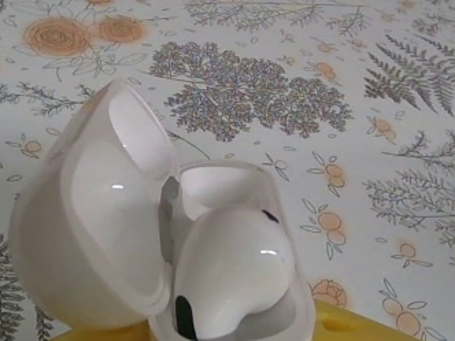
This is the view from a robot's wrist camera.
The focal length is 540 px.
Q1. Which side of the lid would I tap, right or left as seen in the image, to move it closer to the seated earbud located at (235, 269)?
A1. Left.

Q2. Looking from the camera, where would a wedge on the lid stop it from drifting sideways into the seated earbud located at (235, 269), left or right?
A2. Right.

